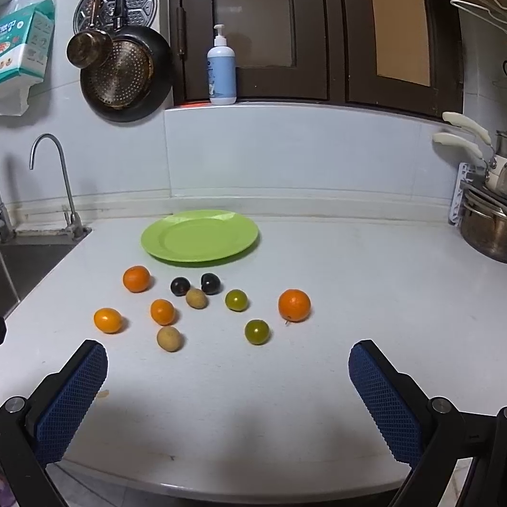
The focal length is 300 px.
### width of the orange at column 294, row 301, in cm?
Looks like 3.9 cm.

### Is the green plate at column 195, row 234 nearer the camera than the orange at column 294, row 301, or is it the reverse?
The orange sits closer.

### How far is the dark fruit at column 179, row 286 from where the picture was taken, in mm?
Looks like 397 mm.

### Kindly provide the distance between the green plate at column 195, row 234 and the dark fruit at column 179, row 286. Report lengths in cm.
About 18.9 cm, straight-line.

